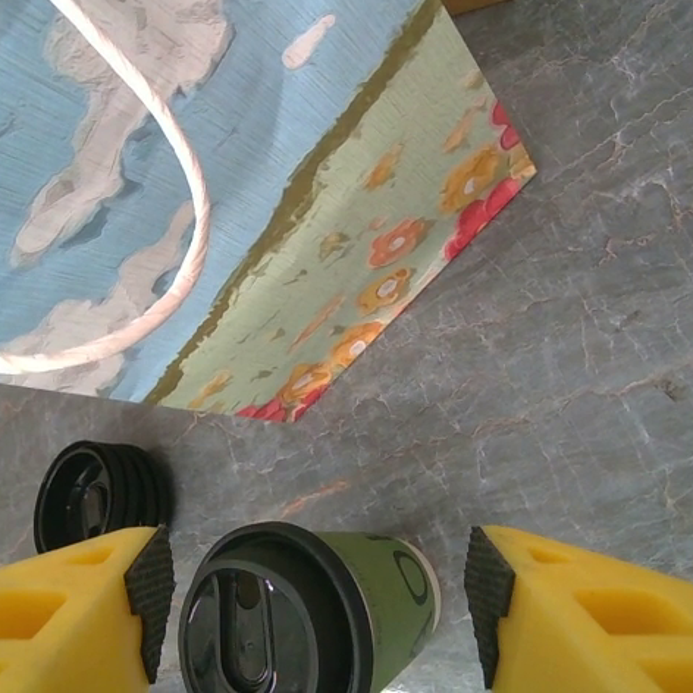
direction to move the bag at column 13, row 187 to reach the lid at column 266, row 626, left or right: right
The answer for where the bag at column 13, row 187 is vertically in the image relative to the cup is up.
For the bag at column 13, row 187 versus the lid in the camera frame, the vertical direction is up.
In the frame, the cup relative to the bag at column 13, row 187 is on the right.
